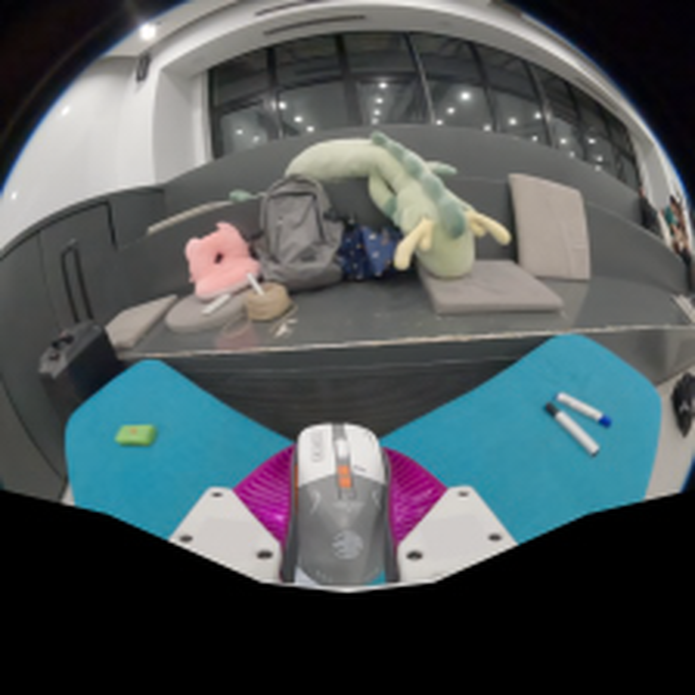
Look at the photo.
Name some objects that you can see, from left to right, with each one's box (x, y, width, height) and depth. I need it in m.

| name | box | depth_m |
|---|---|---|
| gray seat cushion | [105, 295, 72, 56] | 0.904 |
| green eraser | [115, 425, 40, 22] | 0.386 |
| gray seat cushion | [164, 295, 81, 37] | 0.876 |
| pink plush pillow | [186, 223, 75, 78] | 1.048 |
| gray backpack | [254, 174, 90, 118] | 0.919 |
| green dragon plush toy | [285, 133, 227, 146] | 0.724 |
| dark blue patterned bag | [338, 223, 65, 56] | 0.939 |
| gray seat cushion | [419, 261, 146, 52] | 0.778 |
| gray seat cushion | [509, 174, 84, 105] | 0.847 |

